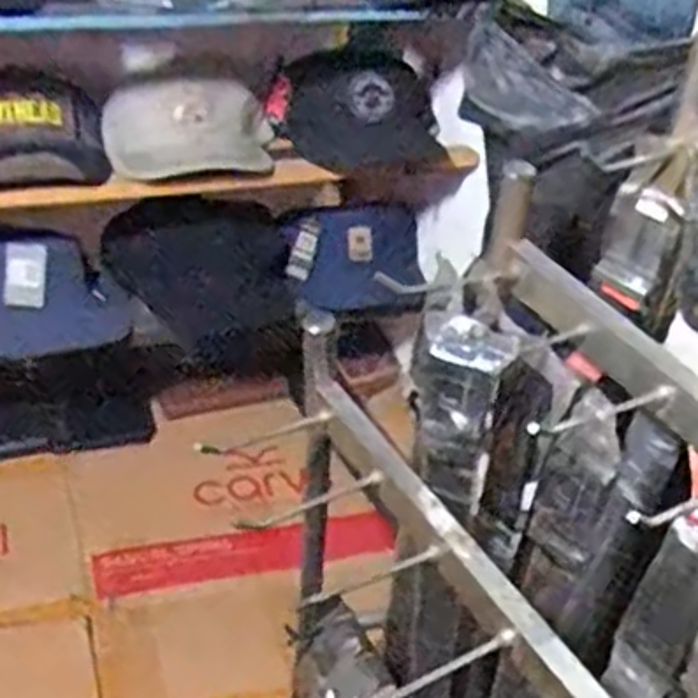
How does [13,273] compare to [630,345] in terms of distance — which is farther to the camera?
[13,273]

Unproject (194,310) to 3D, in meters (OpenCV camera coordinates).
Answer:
(-0.205, -0.051, 1.317)

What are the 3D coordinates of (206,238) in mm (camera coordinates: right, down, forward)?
(-182, -141, 1277)

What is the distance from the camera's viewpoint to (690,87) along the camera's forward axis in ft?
2.103

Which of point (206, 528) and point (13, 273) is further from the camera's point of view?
point (206, 528)

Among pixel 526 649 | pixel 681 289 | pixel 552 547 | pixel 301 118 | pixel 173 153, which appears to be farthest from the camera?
pixel 301 118

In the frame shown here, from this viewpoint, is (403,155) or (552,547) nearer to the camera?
(552,547)

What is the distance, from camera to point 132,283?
1246 millimetres

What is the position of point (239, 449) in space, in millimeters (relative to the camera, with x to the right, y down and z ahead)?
(-149, 138, 1354)

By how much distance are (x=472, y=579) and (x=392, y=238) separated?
773 mm

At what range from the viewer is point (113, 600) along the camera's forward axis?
113.4 centimetres

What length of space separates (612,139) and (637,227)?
0.068 meters

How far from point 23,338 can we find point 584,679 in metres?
0.886

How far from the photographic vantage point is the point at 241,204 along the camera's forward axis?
50.37 inches

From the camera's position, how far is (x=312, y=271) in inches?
50.75

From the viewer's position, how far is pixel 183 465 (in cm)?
132.3

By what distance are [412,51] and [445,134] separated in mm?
111

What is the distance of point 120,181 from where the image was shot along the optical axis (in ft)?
3.527

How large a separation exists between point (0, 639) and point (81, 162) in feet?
1.742

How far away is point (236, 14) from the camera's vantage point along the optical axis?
94.9 cm

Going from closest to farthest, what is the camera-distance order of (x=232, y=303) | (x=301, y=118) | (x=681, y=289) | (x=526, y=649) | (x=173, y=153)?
(x=526, y=649)
(x=681, y=289)
(x=173, y=153)
(x=301, y=118)
(x=232, y=303)

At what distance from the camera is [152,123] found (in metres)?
1.070

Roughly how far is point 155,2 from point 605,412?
1.974ft
